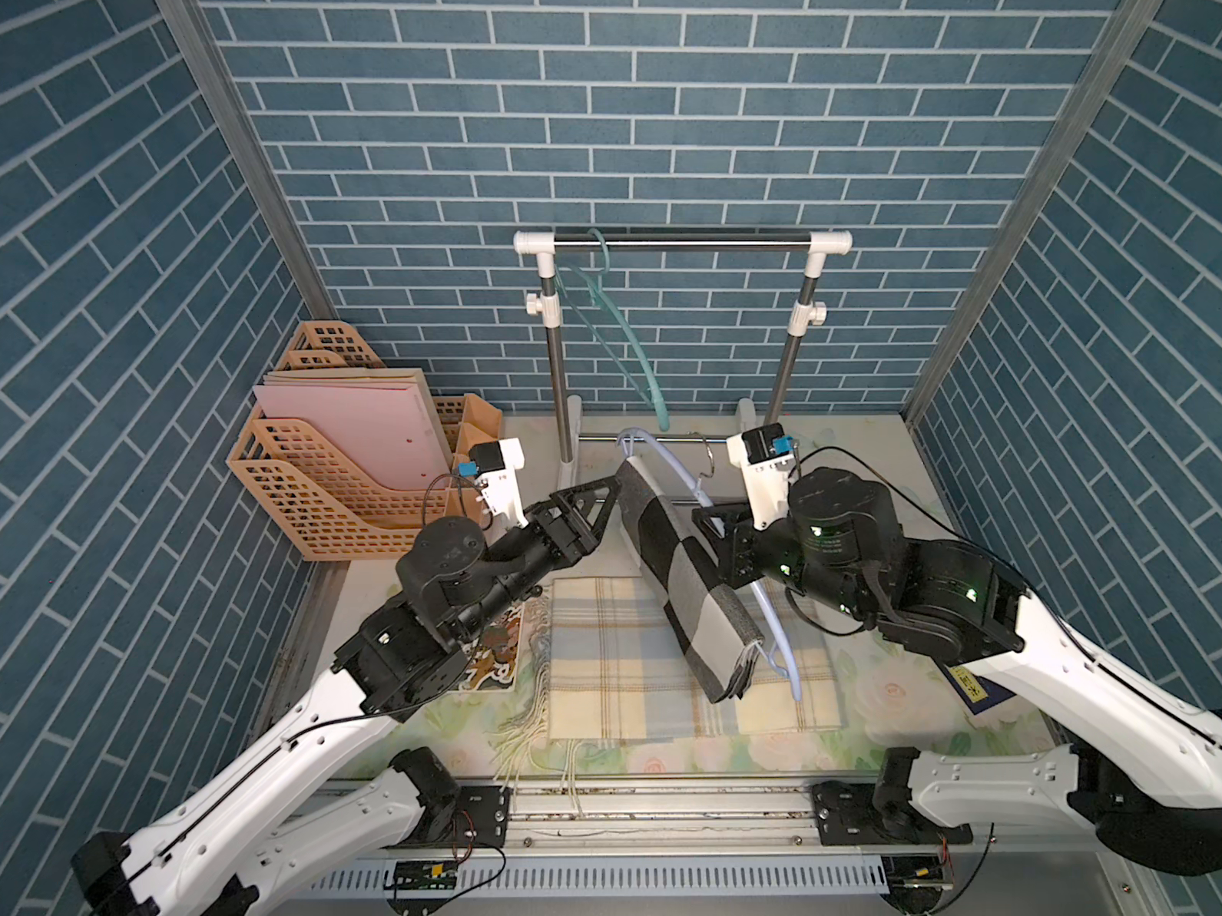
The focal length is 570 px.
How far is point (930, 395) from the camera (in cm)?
121.3
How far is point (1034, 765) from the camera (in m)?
0.529
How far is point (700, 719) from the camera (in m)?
0.825
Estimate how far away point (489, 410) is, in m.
1.180
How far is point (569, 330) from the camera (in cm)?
87.1
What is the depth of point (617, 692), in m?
0.847
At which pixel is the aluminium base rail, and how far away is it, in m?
(591, 836), 0.744 m
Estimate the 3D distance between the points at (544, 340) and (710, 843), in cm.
73.8
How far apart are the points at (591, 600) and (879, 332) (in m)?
0.755
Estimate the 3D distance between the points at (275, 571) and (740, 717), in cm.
77.1
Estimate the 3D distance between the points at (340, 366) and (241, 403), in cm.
17.2
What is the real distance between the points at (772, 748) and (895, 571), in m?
0.501
